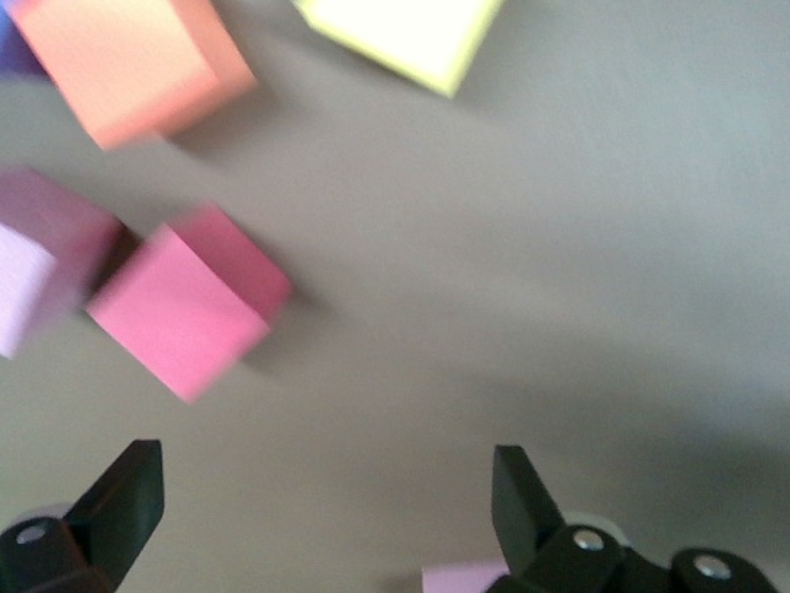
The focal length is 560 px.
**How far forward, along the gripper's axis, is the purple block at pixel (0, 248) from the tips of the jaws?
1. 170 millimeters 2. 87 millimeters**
2. 87 millimeters

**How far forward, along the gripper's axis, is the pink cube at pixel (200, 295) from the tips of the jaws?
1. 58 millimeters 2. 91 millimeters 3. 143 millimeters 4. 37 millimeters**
2. 91 millimeters

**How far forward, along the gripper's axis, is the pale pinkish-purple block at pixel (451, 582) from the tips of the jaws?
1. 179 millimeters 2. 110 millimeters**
1. 179 millimeters

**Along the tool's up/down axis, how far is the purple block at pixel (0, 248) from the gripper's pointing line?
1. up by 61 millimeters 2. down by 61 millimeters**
1. up by 61 millimeters

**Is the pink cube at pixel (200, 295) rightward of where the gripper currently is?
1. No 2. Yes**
1. No

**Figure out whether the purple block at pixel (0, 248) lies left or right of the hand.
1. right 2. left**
2. left

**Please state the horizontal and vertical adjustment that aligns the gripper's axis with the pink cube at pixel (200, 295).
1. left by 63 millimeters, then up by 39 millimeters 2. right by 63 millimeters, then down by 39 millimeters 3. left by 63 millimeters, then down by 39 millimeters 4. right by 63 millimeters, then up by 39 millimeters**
1. left by 63 millimeters, then up by 39 millimeters

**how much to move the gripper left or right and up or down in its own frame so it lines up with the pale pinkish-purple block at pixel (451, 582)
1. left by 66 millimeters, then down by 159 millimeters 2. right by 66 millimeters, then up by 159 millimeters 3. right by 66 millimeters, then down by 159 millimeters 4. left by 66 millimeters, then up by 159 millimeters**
3. right by 66 millimeters, then down by 159 millimeters

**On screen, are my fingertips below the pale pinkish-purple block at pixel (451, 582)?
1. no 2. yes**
1. no

